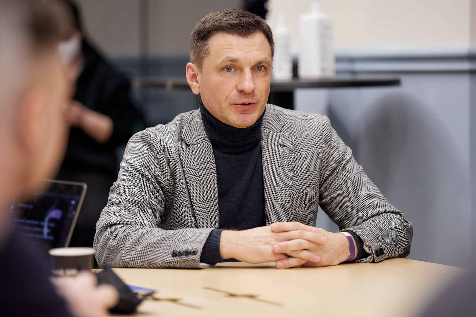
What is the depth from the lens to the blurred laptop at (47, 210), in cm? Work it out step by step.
Edge pixels: (16, 214), (78, 214)
Real size parallel to the image plane ~ 12.9 cm
Size in pixels = 78 - 16 = 62 px
Focal length ~ 1610 px
Depth = focal length * real size / size in pixels = 1610 * 12.9 / 62 = 335.0 cm
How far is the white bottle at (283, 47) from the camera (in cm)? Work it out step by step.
Edge pixels: (281, 14), (281, 80)
Real size parallel to the image plane ~ 15.5 cm
Size in pixels = 80 - 14 = 66 px
Depth = focal length * real size / size in pixels = 1610 * 15.5 / 66 = 378.1 cm
